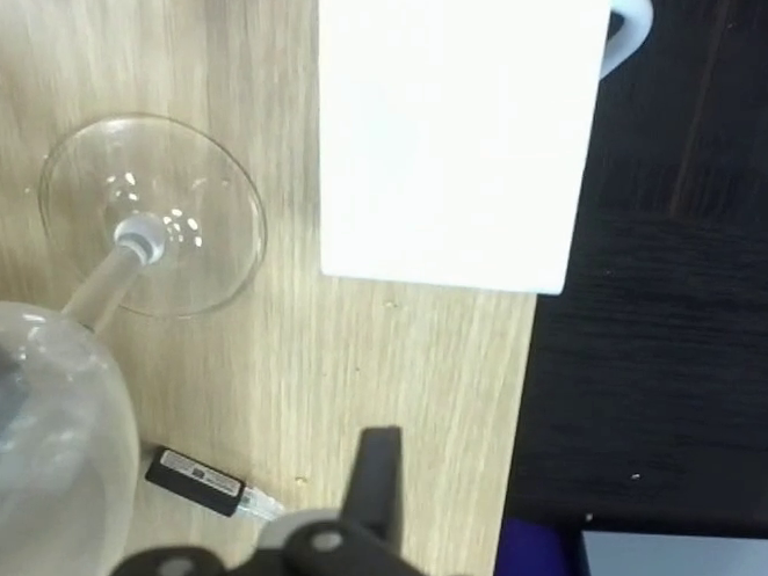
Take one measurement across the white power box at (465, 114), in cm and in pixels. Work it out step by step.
Real size ≈ 7.3 cm
Opposite edges: (320, 114), (593, 114)
Size in the image = 593 − 320 = 273 px
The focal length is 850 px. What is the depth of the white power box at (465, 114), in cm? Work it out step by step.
Distance = focal length × real size / size in the image = 850 × 7.3 / 273 = 22.7 cm
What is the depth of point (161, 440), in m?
0.36
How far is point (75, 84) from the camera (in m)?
0.28
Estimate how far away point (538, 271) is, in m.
0.26
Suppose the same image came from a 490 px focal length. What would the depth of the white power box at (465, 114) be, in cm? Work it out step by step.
Distance = focal length × real size / size in the image = 490 × 7.3 / 273 = 13.1 cm
